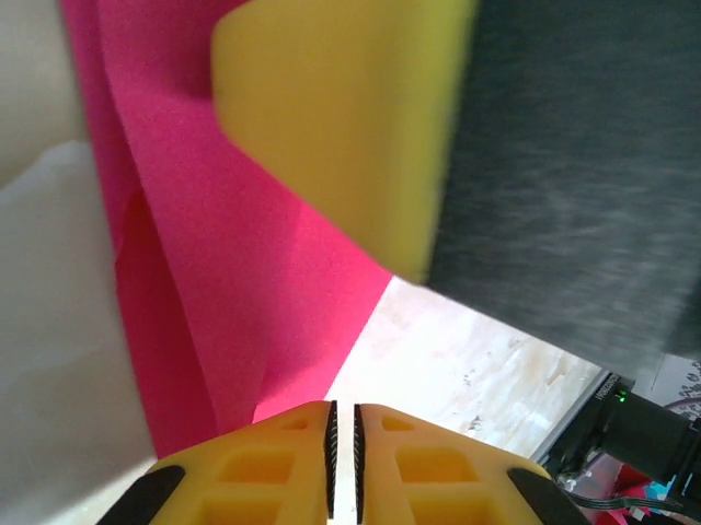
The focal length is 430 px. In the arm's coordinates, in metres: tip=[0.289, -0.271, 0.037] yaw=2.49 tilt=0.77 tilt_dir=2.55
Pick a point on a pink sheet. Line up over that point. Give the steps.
Pink sheet: at (249, 300)
Where the gripper would land: (288, 378)
Gap right in the image ≈ -0.009 m
Gap up in the image ≈ 0.026 m
Image right, in the arm's axes = (cos(yaw), sin(yaw)) = (cos(2.49), sin(2.49)) = (-0.795, 0.606)
Image up, in the arm's axes = (-sin(yaw), cos(yaw)) = (-0.606, -0.795)
Move = gap right × image right + gap up × image up = -0.009 × (-0.795, 0.606) + 0.026 × (-0.606, -0.795) = (-0.009, -0.026) m
Goal = tip + move = (0.289, -0.271) + (-0.009, -0.026) = (0.280, -0.297) m
Length of the move = √((-0.009)² + (-0.026)²) = 0.028 m
Lined up before the move (within 0.02 m)? 0.028 ≥ 0.02, so no
